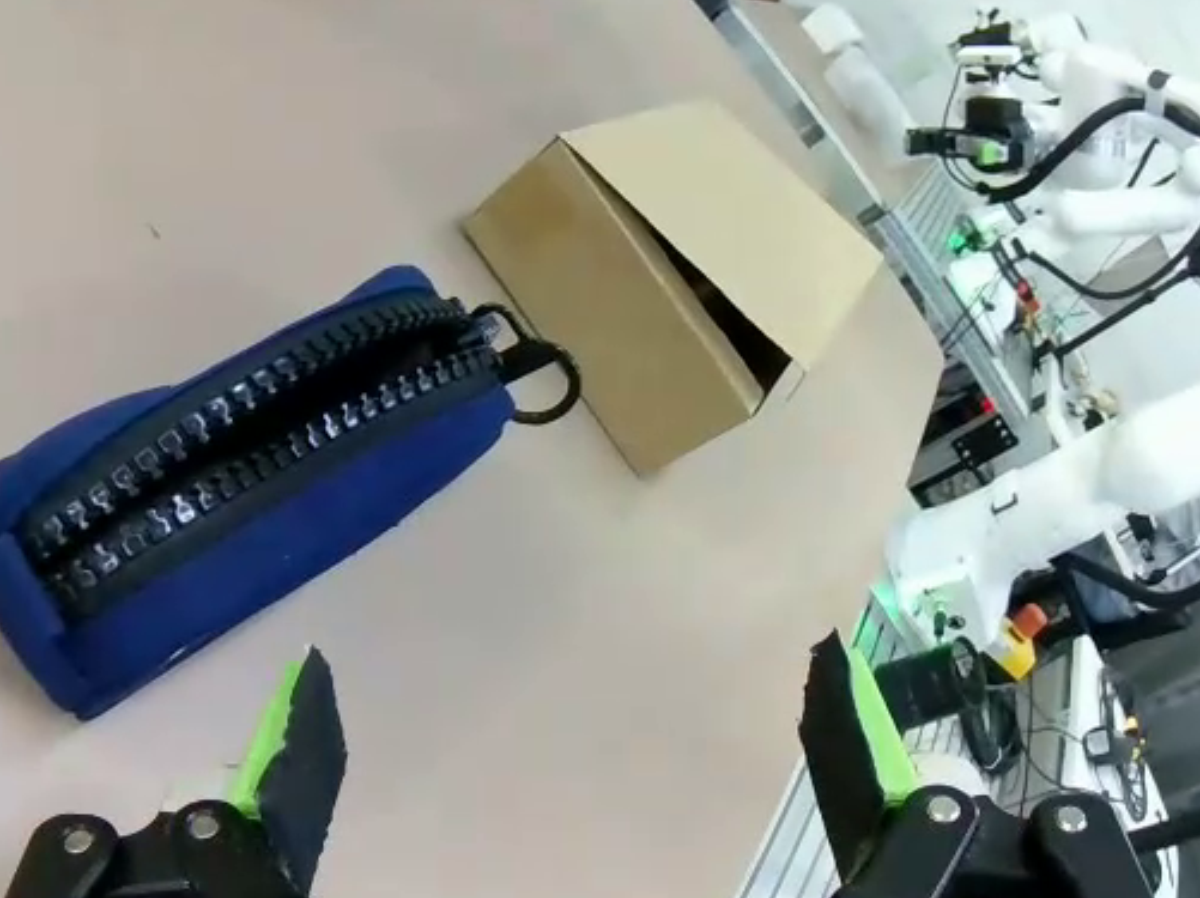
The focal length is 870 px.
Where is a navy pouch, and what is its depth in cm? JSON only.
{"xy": [171, 511], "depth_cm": 22.7}
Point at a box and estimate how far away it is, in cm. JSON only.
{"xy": [655, 243], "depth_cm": 45.0}
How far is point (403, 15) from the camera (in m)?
0.569
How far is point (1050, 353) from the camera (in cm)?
205.0
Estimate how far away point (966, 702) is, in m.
0.794
